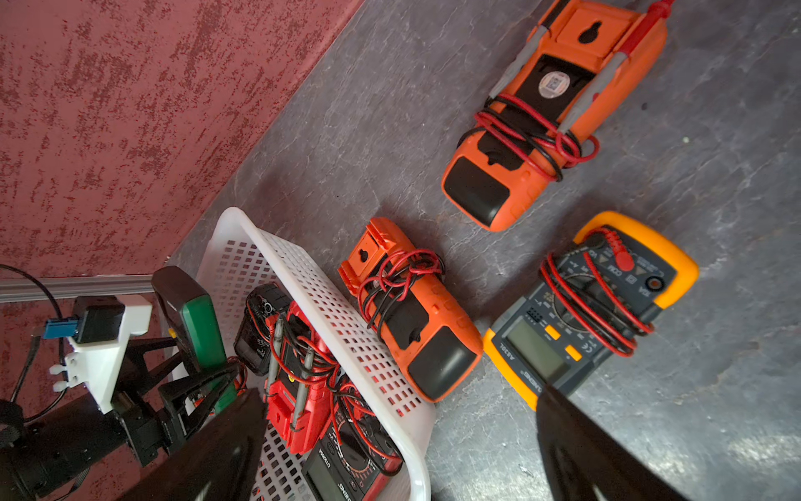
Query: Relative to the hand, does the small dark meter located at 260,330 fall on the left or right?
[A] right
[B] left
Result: [B]
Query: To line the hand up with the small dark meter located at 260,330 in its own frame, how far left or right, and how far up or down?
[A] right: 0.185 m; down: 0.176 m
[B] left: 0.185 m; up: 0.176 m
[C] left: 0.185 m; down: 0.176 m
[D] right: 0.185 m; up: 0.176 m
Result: [C]
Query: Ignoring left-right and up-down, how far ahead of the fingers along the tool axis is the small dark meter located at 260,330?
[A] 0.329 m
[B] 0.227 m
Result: [B]
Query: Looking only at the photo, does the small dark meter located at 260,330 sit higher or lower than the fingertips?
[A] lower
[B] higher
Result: [B]
